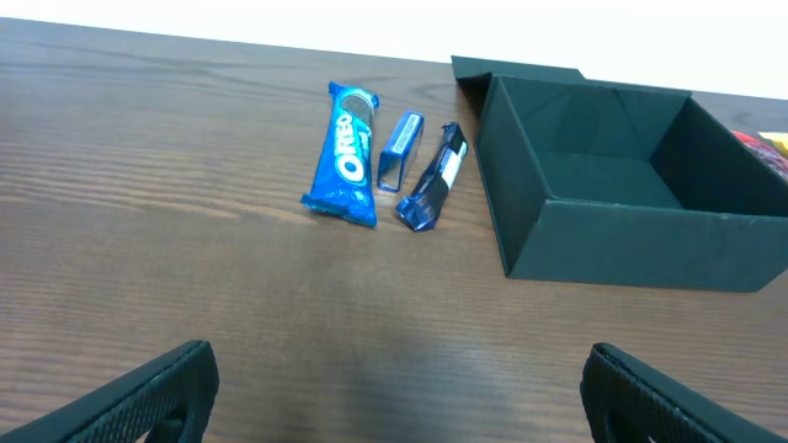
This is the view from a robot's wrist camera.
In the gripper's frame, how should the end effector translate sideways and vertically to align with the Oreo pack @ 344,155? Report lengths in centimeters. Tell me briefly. Move the gripper 4.3 centimeters left and 2.2 centimeters down.
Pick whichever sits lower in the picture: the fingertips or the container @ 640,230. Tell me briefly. The fingertips are lower in the picture.
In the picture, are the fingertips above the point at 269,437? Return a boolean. True.
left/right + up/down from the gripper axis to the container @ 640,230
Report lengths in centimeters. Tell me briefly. Move the gripper 15.9 centimeters right and 4.6 centimeters down.
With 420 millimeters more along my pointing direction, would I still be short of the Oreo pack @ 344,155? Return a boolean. false
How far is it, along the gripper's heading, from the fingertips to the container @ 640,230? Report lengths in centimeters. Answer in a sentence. Counting only the direction the gripper points, the container @ 640,230 is ahead of the jaw tips by 15.9 centimeters.
